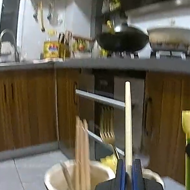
Q: Is the spot at pixel (110,172) nearer the camera than the spot at pixel (18,180), or is it the reverse?
A: The spot at pixel (110,172).
Q: What's the range from the camera to the spot at pixel (185,64)? Roughly is fine.
A: 0.5 m.
Q: Is the spot at pixel (47,124) or the spot at pixel (155,106) the nearer one?
A: The spot at pixel (155,106).
Q: How much distance separates the camera from the spot at pixel (95,43)? Roughly is fine.
A: 1.9 m.
Q: Distance, the spot at pixel (110,172) to the spot at pixel (1,60)? Roughly is fine.
A: 1.9 m.
